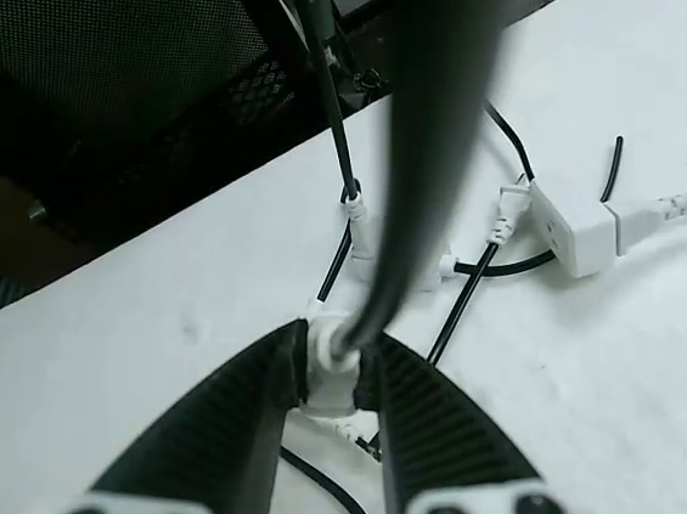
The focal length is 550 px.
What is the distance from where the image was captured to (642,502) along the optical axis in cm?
20.0

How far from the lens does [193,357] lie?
339 mm

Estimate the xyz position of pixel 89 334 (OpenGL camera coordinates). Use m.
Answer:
(-0.184, -0.056, -0.400)

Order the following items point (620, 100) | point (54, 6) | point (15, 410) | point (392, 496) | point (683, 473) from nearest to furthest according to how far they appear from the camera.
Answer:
1. point (392, 496)
2. point (683, 473)
3. point (620, 100)
4. point (15, 410)
5. point (54, 6)

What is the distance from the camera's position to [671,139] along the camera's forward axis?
0.28 meters

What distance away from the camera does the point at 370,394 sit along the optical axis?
0.12 metres

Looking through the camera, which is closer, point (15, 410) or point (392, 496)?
point (392, 496)

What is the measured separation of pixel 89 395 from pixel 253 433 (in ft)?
1.02

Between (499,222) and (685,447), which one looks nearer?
(685,447)

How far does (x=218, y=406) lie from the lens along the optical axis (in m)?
0.10

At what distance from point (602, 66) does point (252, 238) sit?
246 millimetres

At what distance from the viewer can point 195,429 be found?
0.314 feet

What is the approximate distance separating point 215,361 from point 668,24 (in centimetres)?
33.7

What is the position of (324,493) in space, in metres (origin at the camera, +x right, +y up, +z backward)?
(-0.009, -0.108, -0.253)

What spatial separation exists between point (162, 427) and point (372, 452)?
0.17m

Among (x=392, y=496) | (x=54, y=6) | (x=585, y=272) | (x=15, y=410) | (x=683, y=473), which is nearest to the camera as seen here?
(x=392, y=496)

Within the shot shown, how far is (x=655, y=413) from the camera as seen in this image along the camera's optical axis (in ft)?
0.70

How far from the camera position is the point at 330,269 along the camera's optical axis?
0.33 meters

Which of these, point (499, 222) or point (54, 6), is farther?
point (54, 6)

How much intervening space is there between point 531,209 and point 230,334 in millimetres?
188

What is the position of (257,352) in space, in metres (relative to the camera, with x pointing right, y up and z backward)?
(-0.019, -0.021, -0.120)

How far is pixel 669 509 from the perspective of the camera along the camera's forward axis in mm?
195

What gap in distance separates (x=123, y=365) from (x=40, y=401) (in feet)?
0.24
